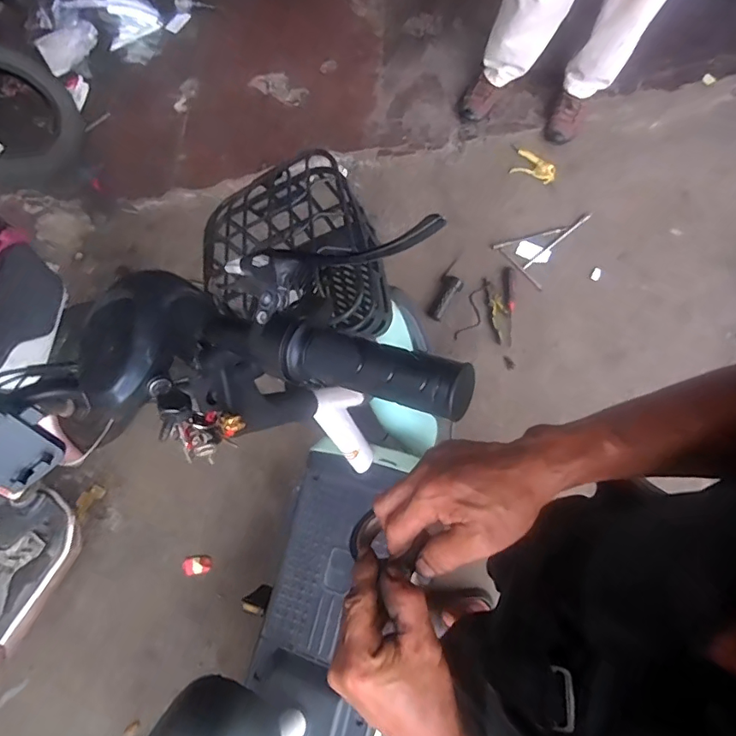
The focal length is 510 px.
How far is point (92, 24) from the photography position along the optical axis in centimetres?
158.8

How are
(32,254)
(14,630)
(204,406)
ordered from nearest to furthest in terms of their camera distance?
(204,406) < (32,254) < (14,630)

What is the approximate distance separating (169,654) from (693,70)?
215.7cm

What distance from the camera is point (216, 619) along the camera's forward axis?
126.6 cm

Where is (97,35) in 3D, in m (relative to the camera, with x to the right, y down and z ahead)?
(-0.856, -1.050, 1.611)

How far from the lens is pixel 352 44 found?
63.74 inches

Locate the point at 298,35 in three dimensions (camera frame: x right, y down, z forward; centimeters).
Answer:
(-22.3, -106.5, 163.4)

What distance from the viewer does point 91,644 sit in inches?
47.70

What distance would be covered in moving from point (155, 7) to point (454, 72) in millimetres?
974

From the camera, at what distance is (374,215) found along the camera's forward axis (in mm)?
1490

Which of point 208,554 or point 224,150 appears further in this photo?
point 224,150

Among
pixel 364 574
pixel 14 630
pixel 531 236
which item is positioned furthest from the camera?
pixel 531 236

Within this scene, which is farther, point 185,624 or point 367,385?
point 185,624

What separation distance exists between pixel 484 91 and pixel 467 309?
25.56 inches

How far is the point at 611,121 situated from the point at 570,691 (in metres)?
1.599

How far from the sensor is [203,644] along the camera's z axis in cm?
124.9

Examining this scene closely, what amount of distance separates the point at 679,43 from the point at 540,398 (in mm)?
1128

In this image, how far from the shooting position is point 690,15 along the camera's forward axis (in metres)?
1.512

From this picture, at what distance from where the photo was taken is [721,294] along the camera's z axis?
4.538ft

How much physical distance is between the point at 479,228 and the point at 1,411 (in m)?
1.272

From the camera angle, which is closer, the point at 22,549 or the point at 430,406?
the point at 430,406

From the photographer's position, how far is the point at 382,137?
1.533 meters

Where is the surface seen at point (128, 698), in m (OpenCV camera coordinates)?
(-0.570, 0.788, 1.214)
